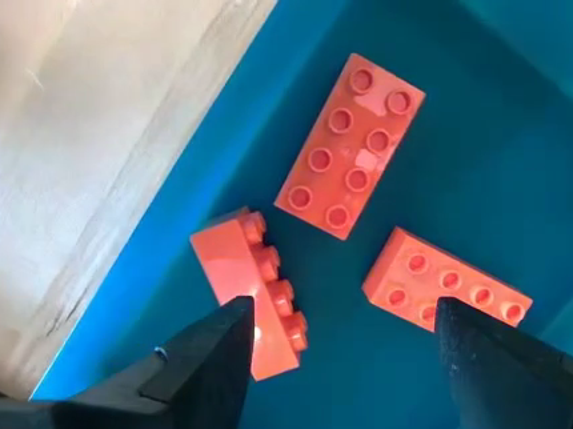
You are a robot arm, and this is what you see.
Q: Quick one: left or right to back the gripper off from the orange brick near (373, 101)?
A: left
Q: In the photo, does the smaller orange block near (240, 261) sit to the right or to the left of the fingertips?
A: left
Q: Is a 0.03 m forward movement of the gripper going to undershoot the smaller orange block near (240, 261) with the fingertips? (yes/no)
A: yes
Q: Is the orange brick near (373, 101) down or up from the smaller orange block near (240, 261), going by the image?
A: up
